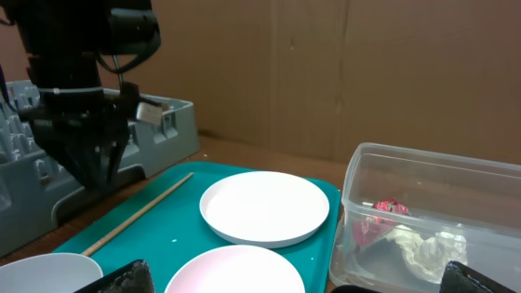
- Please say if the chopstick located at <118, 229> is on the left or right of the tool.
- Left
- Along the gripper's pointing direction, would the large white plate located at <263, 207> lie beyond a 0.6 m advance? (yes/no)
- No
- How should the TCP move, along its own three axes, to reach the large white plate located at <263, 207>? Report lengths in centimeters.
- 4.9 cm to the left, then 17.4 cm down, then 31.4 cm forward
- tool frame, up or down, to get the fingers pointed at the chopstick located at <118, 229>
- Down
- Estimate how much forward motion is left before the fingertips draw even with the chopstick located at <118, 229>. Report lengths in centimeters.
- 24.9 cm
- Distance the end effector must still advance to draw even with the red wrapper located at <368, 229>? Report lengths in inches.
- 7.1 in
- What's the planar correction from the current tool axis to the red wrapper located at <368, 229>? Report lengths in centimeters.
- 7.3 cm to the right, then 11.3 cm down
